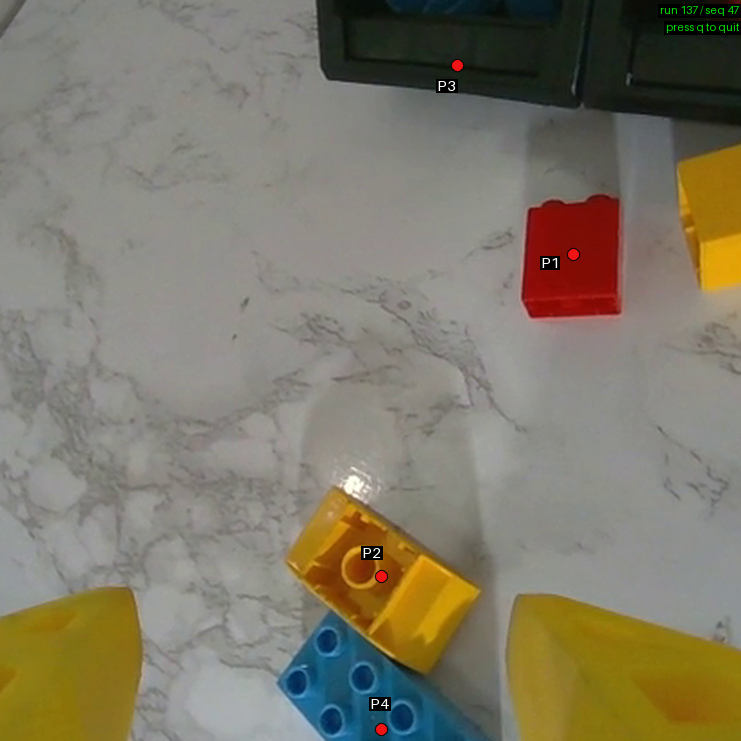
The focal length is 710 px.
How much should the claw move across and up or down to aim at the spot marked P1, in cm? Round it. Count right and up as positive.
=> [9, 0]
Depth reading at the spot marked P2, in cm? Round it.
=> 22
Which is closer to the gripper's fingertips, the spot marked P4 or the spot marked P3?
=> spot marked P4
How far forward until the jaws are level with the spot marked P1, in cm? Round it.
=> 17
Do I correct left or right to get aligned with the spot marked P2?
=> right
